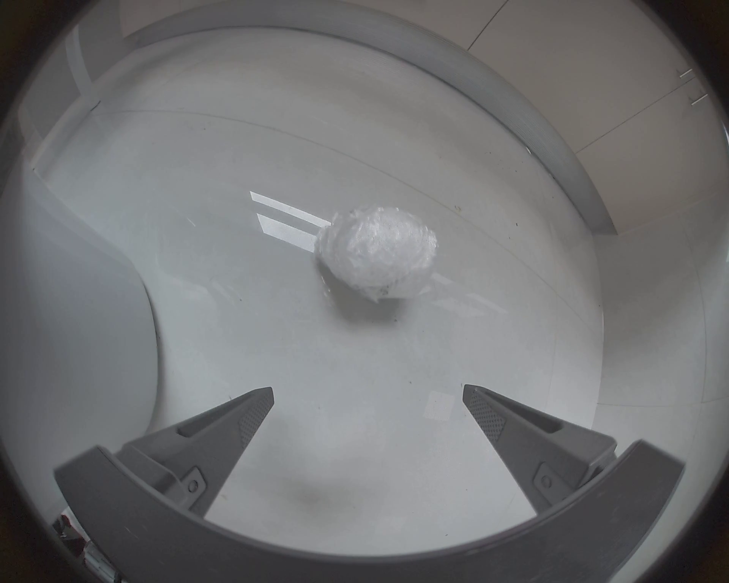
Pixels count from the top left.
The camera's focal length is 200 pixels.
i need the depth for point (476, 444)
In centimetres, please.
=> 17.2
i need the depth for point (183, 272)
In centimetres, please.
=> 12.1
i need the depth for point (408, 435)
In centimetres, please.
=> 15.1
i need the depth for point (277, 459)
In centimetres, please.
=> 11.6
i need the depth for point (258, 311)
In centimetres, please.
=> 13.5
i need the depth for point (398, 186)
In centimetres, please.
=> 19.7
